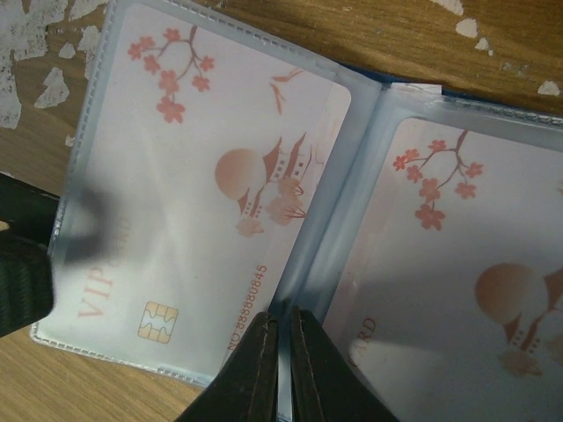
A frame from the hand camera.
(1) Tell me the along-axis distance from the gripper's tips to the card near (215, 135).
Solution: Roughly 0.011 metres.
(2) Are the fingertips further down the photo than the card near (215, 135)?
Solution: Yes.
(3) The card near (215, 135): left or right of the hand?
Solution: Left for the card near (215, 135).
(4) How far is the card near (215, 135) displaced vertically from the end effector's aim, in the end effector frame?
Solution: Approximately 0.052 metres up.
